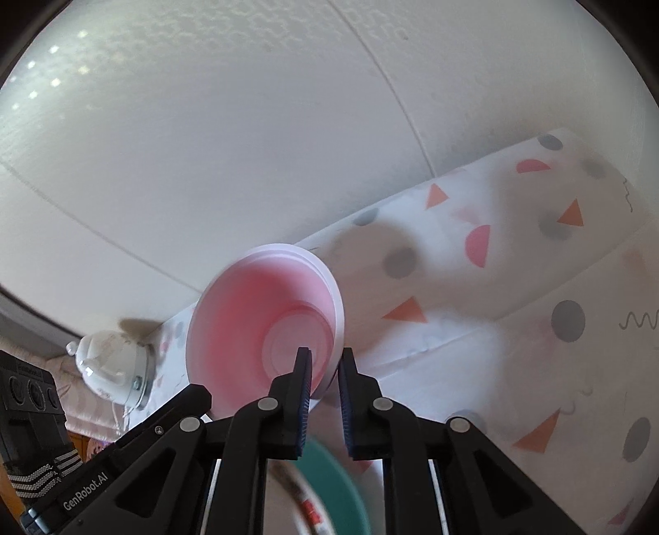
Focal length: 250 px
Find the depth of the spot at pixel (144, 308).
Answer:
40.4 centimeters
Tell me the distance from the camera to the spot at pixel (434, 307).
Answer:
17.3 centimeters
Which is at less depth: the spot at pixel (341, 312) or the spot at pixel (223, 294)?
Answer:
The spot at pixel (341, 312)
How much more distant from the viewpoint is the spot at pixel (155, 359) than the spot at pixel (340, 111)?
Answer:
21.4 centimeters
